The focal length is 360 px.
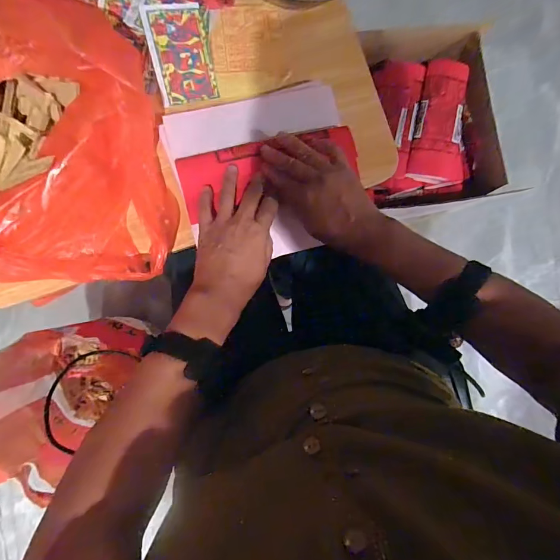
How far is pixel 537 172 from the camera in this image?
45.61 inches

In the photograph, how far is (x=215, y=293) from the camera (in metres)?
0.354

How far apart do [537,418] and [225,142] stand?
44.7 centimetres

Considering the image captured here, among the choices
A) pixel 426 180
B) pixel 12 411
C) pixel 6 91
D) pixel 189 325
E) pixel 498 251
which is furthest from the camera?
pixel 498 251

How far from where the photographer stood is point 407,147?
2.227 ft

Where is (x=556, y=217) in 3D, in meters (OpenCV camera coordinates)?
(0.932, -0.209, 1.208)

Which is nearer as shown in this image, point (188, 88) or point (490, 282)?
point (490, 282)

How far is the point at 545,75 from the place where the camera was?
1180mm

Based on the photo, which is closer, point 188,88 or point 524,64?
point 188,88

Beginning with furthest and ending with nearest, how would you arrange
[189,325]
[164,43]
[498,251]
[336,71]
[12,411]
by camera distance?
[498,251]
[12,411]
[336,71]
[164,43]
[189,325]

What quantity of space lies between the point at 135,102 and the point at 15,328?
843mm

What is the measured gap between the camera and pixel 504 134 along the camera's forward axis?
125.5cm

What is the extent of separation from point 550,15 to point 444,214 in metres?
0.731

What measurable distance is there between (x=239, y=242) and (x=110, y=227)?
0.167 m

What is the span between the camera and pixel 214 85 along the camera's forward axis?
0.455 metres

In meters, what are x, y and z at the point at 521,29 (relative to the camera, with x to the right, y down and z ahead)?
(0.791, -0.820, 1.174)

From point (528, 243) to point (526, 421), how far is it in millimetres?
1006

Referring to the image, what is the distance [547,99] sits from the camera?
3.893 feet

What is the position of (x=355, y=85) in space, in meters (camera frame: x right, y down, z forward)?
(0.102, -0.262, 0.485)

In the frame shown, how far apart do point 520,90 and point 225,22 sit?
1.204 meters

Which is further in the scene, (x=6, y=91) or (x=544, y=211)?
(x=544, y=211)

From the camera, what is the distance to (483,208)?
3.516ft

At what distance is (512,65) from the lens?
1227 mm
